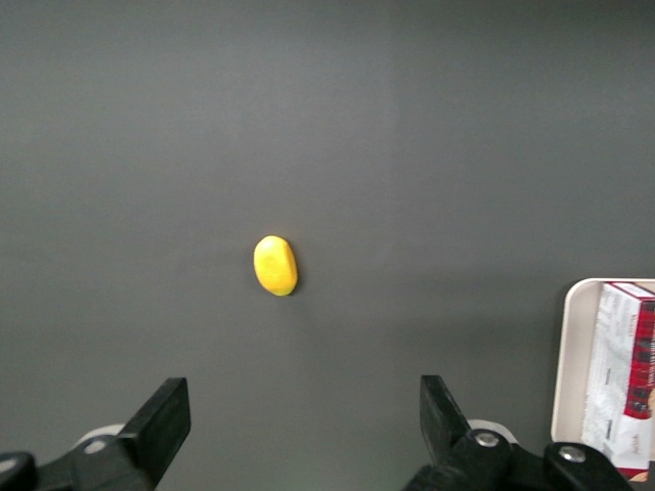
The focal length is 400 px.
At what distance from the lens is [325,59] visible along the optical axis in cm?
50.9

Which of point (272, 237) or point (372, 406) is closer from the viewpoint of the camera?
point (272, 237)

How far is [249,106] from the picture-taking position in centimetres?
53.0

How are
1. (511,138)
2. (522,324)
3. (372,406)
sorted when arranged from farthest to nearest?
(372,406), (522,324), (511,138)

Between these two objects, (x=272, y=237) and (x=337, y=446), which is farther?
(x=337, y=446)

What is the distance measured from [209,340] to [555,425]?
0.525 metres

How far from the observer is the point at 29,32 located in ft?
1.768

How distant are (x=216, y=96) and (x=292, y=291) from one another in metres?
0.285

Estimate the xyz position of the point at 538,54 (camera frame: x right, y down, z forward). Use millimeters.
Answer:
(256, -241, 485)

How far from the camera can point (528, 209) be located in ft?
1.716

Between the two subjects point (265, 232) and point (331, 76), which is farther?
point (265, 232)

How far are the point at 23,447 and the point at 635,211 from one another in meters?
1.005

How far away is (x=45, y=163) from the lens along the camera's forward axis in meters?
0.573

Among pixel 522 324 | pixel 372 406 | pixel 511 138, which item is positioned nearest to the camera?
pixel 511 138

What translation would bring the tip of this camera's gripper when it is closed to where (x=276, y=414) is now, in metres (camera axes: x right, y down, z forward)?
(-0.071, 0.203, 0.452)

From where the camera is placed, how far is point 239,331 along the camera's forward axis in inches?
23.43

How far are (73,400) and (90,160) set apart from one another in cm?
39.1

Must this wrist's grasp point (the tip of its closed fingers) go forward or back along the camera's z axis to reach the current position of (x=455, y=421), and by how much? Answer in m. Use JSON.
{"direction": "back", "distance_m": 0.050}

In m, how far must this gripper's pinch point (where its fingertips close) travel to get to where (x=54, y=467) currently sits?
0.085

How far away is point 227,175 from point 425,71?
0.295m

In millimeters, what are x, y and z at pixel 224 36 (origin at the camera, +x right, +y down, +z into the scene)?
(-138, -280, 515)

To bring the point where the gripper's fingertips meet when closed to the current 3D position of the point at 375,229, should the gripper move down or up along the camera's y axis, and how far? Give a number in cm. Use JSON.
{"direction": "up", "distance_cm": 8.2}

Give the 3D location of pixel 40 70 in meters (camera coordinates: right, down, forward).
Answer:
(-0.401, -0.250, 0.547)

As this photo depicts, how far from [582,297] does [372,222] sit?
303mm

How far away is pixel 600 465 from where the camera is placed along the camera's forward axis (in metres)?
0.090

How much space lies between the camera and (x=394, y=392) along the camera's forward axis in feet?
1.935

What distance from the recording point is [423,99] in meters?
0.508
